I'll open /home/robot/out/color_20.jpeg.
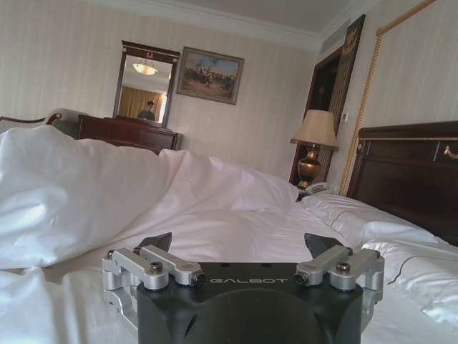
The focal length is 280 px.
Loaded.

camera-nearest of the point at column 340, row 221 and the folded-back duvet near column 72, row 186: The folded-back duvet near column 72, row 186.
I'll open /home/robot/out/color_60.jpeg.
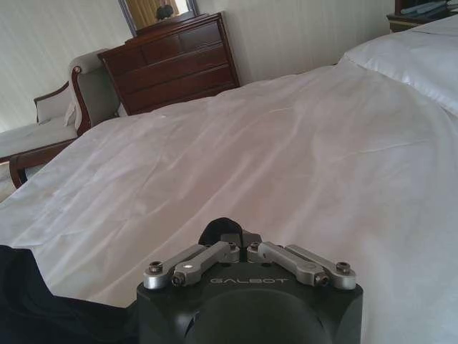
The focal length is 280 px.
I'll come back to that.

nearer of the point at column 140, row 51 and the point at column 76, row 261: The point at column 76, row 261.
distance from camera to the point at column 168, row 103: 2.66 m.
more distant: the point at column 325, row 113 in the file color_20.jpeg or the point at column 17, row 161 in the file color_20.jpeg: The point at column 325, row 113 in the file color_20.jpeg.
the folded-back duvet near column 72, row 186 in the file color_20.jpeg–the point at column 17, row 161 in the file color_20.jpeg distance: 0.06 m.
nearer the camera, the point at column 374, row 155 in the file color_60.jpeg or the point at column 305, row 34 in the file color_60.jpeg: The point at column 374, row 155 in the file color_60.jpeg.
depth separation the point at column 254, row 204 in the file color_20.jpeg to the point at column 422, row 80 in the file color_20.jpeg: 0.72 m.
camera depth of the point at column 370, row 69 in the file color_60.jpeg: 0.88 m.
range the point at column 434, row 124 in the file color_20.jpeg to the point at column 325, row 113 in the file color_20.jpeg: 1.14 m.
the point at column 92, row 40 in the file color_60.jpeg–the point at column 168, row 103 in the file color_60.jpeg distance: 1.09 m.
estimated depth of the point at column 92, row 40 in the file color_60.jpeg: 2.85 m.
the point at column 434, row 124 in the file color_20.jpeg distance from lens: 1.37 m.
